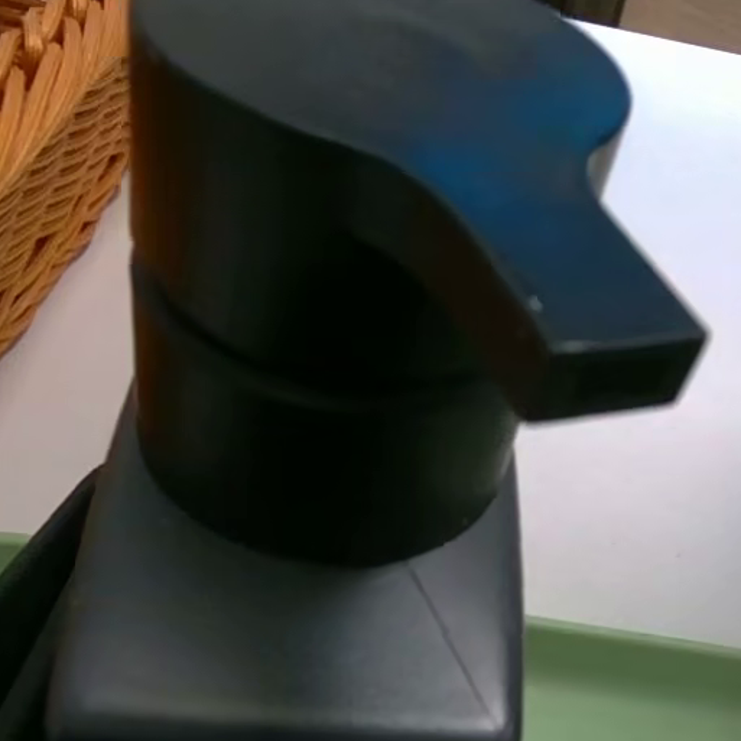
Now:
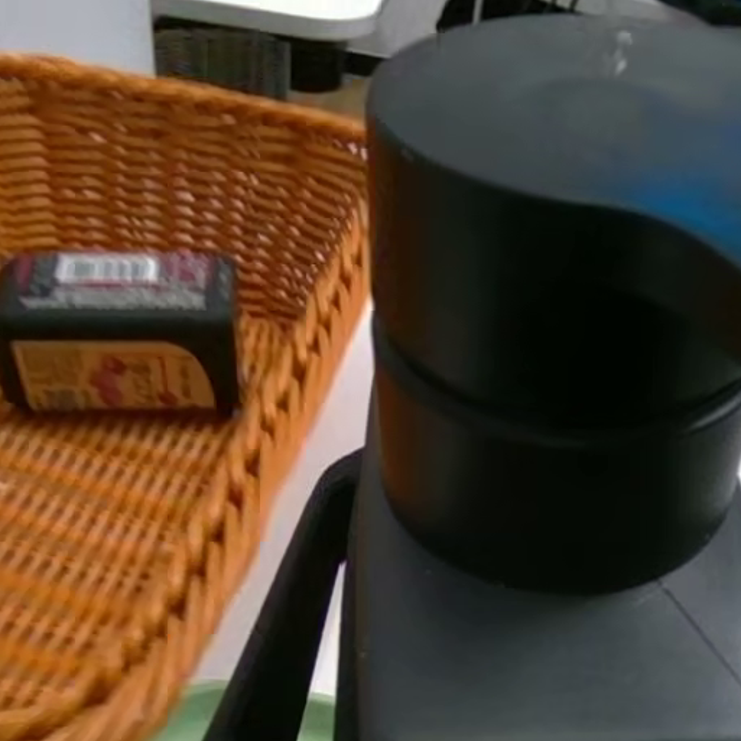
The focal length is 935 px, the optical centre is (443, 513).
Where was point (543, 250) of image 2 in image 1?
on the gripper
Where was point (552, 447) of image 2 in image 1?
on the gripper
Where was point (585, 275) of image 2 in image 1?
on the gripper
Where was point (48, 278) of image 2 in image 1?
out of view
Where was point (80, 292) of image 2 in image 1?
out of view
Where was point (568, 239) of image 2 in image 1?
on the gripper
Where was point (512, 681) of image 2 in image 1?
on the gripper
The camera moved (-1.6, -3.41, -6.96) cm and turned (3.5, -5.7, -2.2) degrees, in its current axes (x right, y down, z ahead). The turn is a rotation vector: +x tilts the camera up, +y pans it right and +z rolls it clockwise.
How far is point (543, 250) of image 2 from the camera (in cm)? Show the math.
Match in image 1: it moves with the camera, so can't triangulate
Depth ≈ 6.0 cm
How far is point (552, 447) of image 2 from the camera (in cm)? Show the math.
Match in image 1: it moves with the camera, so can't triangulate
Depth ≈ 7.1 cm
